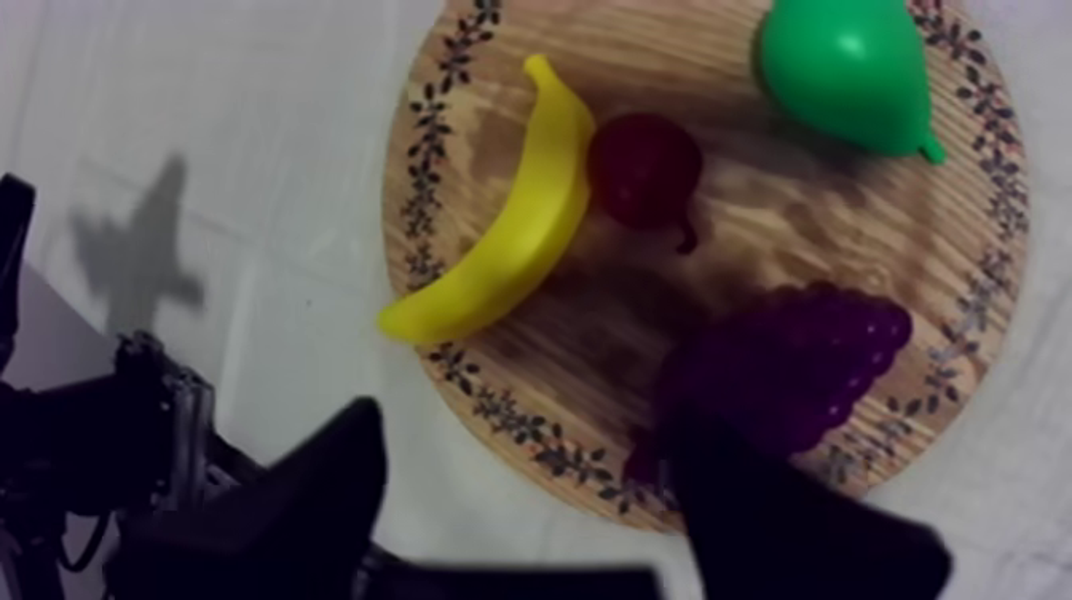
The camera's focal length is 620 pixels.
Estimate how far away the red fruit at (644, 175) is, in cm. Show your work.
Actual span: about 4.7 cm
Edges: (640, 228), (649, 114)
Span in pixels = sqrt((649 - 640)^2 + (228 - 114)^2) = 114 px
Depth = focal length * actual span / span in pixels = 620 * 4.7 / 114 = 25.6 cm
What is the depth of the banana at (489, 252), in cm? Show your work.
Actual span: about 12.6 cm
Edges: (438, 342), (578, 98)
Span in pixels = sqrt((578 - 438)^2 + (342 - 98)^2) = 281 px
Depth = focal length * actual span / span in pixels = 620 * 12.6 / 281 = 27.8 cm
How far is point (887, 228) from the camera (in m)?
0.241
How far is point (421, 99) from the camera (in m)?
0.296
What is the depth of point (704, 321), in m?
0.273
